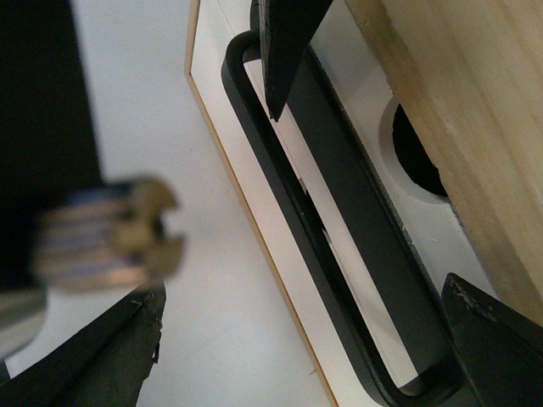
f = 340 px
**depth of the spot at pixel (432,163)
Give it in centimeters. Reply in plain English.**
The distance between the lens and the spot at pixel (432,163) is 11.7 cm.

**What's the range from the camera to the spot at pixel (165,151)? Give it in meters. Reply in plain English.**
The spot at pixel (165,151) is at a depth of 0.287 m.

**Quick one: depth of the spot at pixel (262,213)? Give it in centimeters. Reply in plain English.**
The spot at pixel (262,213) is at a depth of 25.8 cm.

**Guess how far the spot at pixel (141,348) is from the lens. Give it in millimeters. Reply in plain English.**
From the lens, the spot at pixel (141,348) is about 86 mm away.

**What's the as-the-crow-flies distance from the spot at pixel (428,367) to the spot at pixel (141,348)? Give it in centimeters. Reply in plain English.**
From the spot at pixel (428,367) to the spot at pixel (141,348) it is 10.9 cm.

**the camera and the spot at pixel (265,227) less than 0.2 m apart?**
No.

